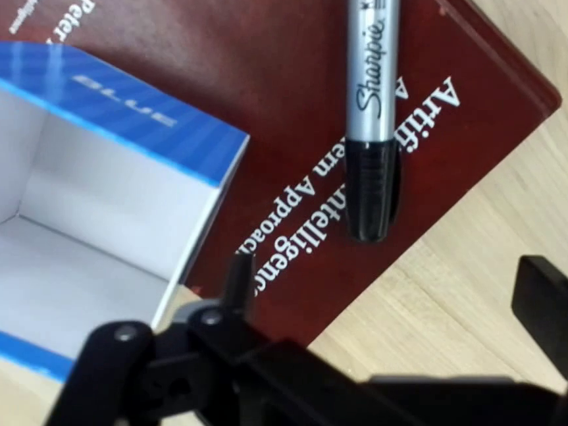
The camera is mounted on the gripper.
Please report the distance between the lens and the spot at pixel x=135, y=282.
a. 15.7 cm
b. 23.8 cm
b. 23.8 cm
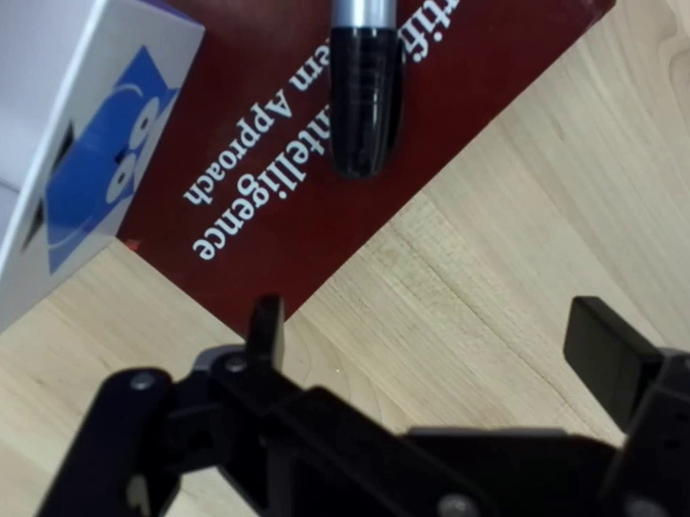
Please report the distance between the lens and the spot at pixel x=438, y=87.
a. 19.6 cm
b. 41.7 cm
a. 19.6 cm
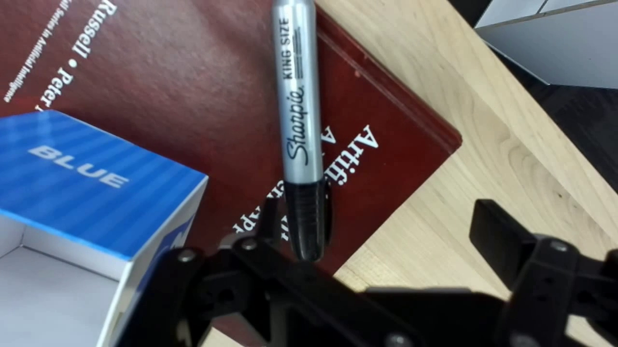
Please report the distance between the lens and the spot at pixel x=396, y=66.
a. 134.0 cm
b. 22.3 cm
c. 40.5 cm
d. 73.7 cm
b. 22.3 cm
